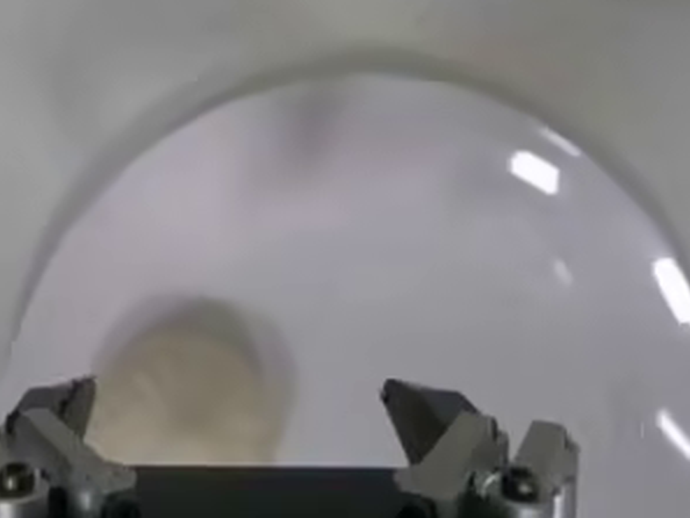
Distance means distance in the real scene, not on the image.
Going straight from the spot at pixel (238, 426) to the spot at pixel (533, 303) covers 14.7 centimetres.
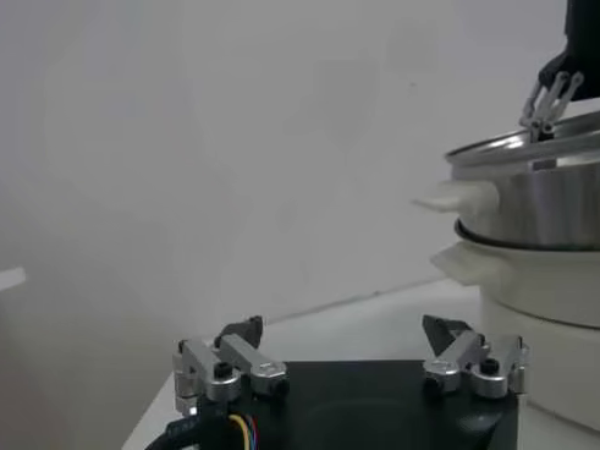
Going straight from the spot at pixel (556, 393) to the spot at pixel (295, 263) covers 44.9 centimetres.
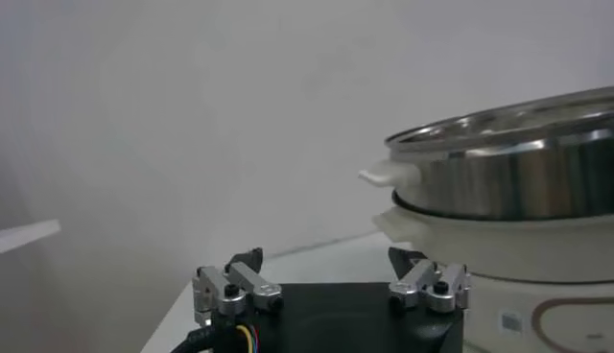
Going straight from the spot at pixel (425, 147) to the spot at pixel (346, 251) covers 38.4 centimetres.
